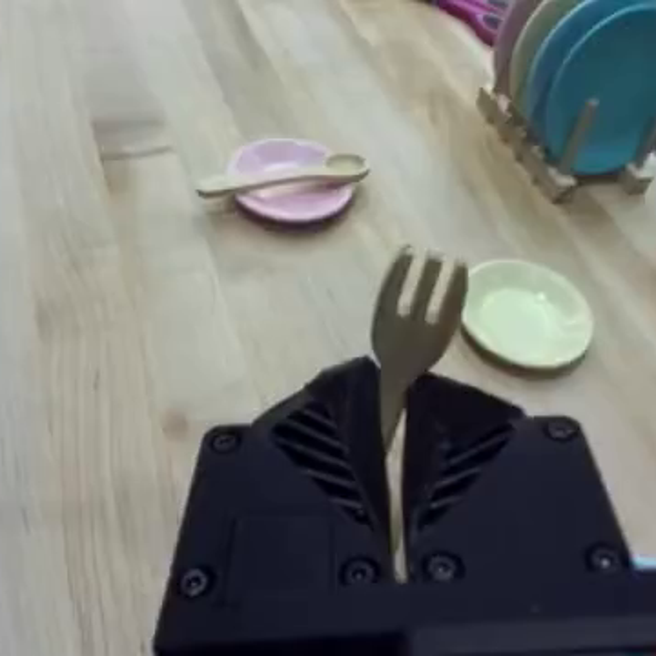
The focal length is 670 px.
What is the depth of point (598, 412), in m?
0.354
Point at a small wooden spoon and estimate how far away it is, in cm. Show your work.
Pixel: (341, 170)
Opposite edges: (196, 184), (367, 165)
Apparent span = sqrt((367 - 196)**2 + (184 - 165)**2) = 172 px
True span ~ 10.8 cm
Distance from the camera = focal length * true span / apparent span = 670 * 10.8 / 172 = 42.1 cm
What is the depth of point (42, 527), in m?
0.268
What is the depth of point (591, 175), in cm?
49.6
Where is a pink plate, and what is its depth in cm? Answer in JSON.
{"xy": [294, 203], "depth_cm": 41.1}
